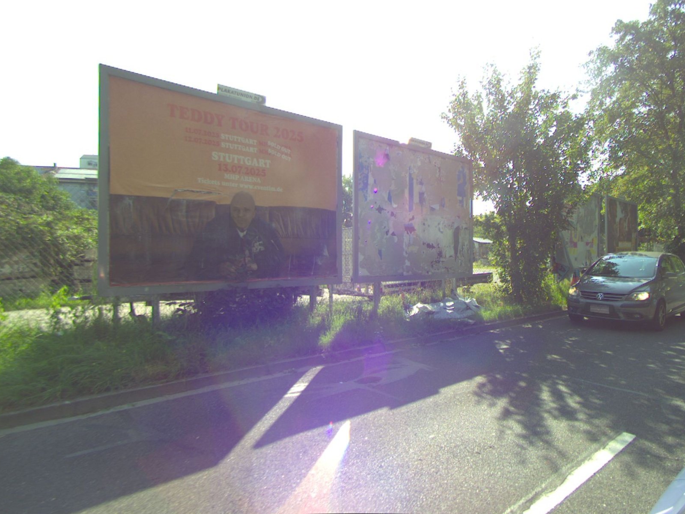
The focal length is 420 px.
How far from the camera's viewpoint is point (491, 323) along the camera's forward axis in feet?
27.4

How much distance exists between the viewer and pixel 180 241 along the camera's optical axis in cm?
594

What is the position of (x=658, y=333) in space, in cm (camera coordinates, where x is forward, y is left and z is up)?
(767, -588, -138)

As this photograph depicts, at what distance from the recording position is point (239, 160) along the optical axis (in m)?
6.46

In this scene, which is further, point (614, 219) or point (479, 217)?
point (614, 219)

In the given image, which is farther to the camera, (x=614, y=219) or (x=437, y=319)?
(x=614, y=219)

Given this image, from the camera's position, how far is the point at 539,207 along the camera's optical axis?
1111 cm

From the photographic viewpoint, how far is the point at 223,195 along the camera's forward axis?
633 centimetres

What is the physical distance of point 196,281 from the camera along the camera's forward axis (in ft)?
20.0

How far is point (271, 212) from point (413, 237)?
3353 millimetres

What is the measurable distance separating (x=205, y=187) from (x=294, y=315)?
2354 millimetres

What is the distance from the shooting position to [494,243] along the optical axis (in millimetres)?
10631

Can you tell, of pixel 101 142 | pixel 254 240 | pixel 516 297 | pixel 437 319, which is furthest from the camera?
pixel 516 297

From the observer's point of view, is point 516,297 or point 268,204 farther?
point 516,297

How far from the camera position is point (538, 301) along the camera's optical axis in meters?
11.0

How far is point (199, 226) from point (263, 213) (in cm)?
103

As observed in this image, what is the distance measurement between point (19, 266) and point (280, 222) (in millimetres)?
7528

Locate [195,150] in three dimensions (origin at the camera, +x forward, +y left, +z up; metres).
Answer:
(6.05, 2.06, 1.43)

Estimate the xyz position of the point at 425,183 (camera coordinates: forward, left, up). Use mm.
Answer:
(9012, -1787, 1514)

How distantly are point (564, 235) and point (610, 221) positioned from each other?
385 centimetres

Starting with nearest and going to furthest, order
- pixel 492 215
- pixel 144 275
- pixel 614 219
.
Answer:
1. pixel 144 275
2. pixel 492 215
3. pixel 614 219

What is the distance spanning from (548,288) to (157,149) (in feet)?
35.3

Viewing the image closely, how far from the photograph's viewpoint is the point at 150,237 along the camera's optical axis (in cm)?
570
